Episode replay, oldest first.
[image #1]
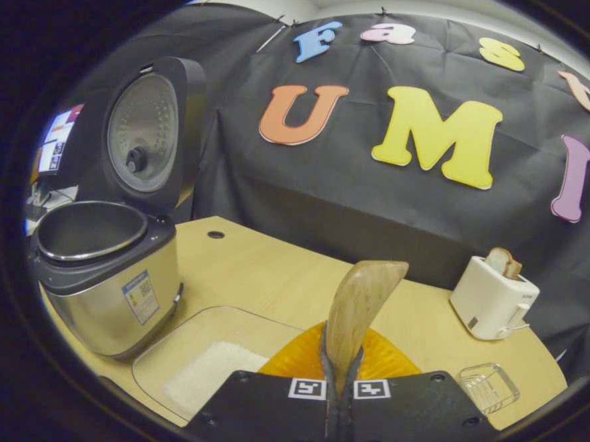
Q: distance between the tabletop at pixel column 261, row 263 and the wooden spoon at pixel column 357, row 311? Looks like 46.5 centimeters.
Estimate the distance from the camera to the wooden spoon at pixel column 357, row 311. 9.0 centimeters from the camera.
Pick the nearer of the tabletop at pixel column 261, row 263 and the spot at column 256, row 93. Looks like the tabletop at pixel column 261, row 263.
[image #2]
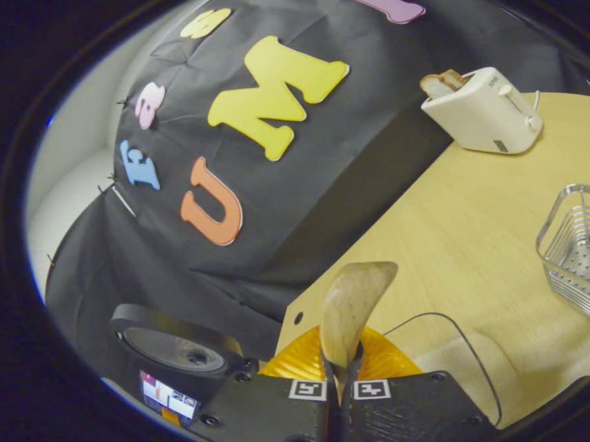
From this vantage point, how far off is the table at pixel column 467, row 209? Looks like 31.2 centimeters.
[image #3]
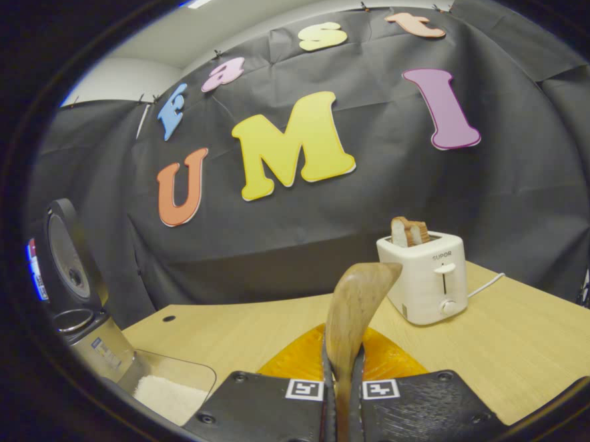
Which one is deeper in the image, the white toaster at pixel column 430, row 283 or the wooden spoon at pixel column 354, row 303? That's the white toaster.
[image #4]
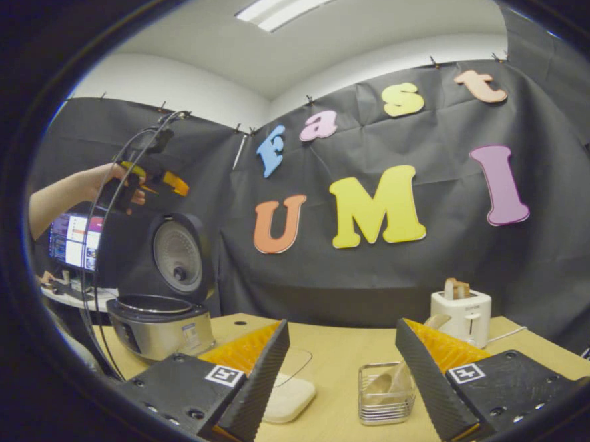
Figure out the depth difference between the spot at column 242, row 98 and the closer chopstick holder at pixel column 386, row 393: By about 202.3 centimeters.
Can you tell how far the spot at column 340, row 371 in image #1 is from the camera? Depth: 8.1 centimeters.
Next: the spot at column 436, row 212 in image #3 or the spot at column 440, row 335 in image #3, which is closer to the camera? The spot at column 440, row 335 in image #3, I think.
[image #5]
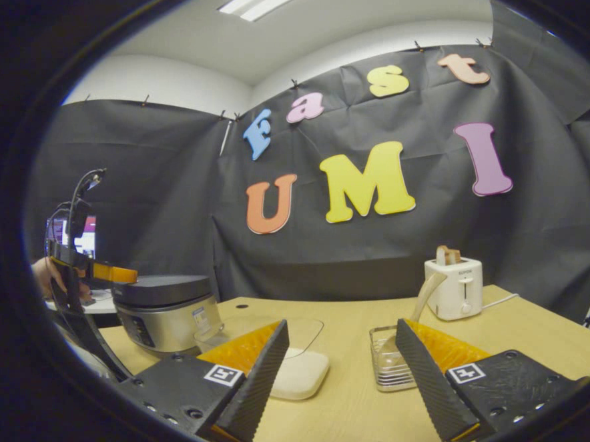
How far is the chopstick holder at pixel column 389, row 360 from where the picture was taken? I'd say 24.3 centimeters.
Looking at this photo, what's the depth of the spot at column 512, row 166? Depth: 46.1 centimeters.
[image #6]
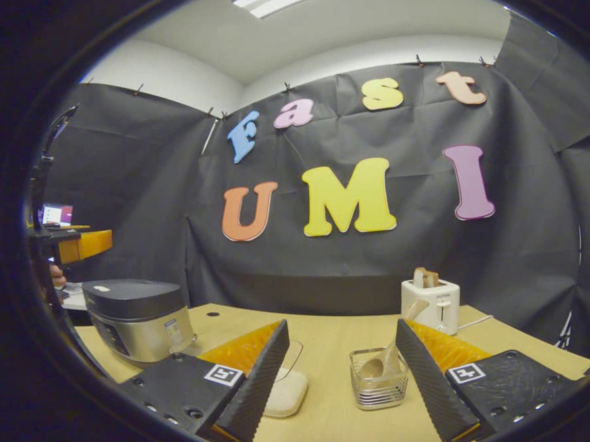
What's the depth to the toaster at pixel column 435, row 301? 40.5 centimeters from the camera.
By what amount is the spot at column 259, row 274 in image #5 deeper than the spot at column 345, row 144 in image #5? 20.8 centimeters, approximately.
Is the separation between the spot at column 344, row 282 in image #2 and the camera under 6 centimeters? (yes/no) no
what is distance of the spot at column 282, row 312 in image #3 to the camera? 53.6 centimeters, roughly.
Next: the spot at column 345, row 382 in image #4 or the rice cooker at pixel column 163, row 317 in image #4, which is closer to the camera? It's the spot at column 345, row 382 in image #4.
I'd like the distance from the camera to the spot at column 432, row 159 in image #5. The spot at column 432, row 159 in image #5 sits about 65.7 centimeters away.
